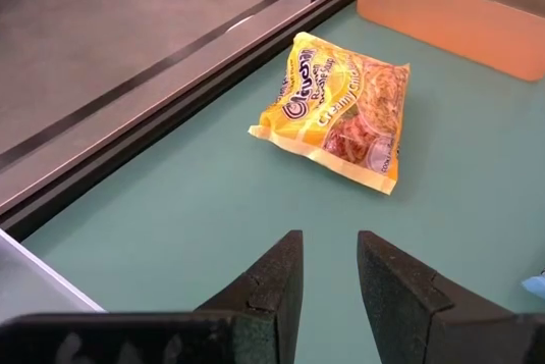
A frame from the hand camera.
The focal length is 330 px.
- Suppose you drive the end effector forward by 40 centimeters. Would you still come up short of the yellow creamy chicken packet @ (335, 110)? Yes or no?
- No
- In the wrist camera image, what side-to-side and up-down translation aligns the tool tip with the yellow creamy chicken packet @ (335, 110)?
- I'd say 2 centimeters to the right and 2 centimeters up.
